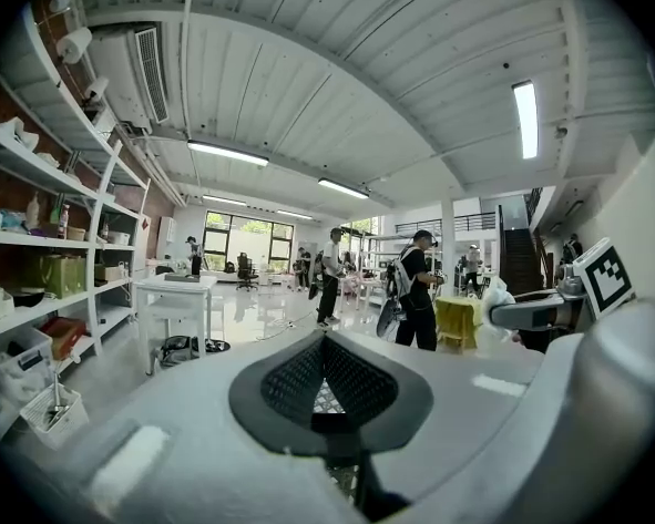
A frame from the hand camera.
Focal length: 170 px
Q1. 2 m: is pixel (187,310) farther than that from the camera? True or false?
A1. False.

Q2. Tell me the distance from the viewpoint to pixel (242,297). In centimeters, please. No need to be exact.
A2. 389

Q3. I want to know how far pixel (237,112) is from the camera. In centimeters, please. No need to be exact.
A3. 152

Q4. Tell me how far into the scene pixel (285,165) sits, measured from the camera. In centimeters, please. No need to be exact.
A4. 262

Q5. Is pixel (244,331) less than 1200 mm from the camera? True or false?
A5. False.

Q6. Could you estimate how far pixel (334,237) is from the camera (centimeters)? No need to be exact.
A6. 277

